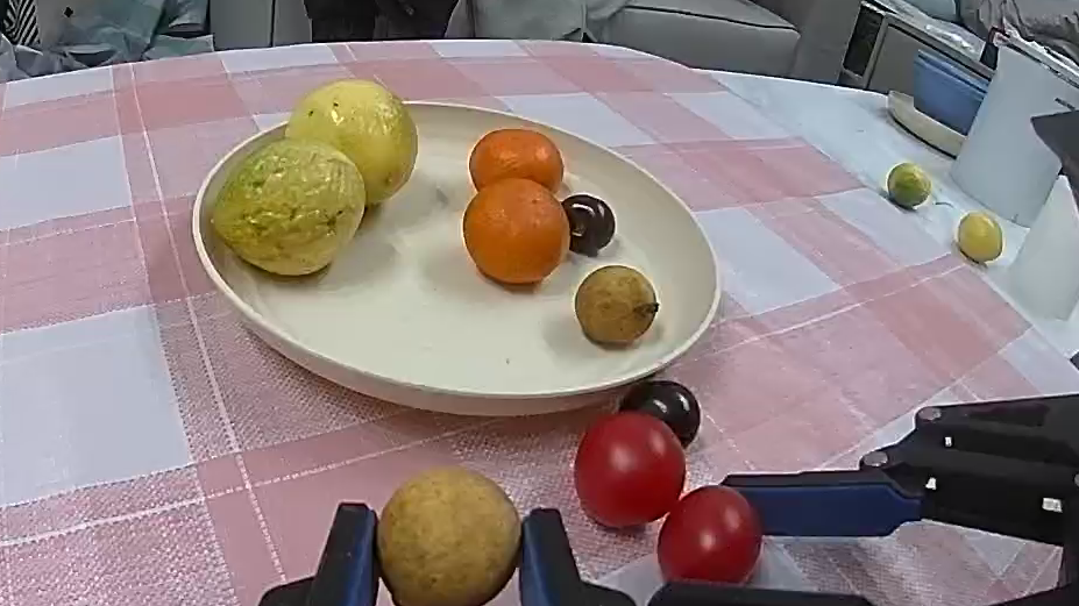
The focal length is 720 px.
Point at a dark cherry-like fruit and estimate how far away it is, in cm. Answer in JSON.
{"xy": [671, 404], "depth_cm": 20.8}
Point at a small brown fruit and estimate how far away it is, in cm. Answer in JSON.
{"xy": [618, 304], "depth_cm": 23.9}
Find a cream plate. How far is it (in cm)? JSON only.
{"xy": [405, 325], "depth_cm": 24.8}
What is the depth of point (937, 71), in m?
0.82
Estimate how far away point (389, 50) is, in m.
0.48
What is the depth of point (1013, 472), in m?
0.14
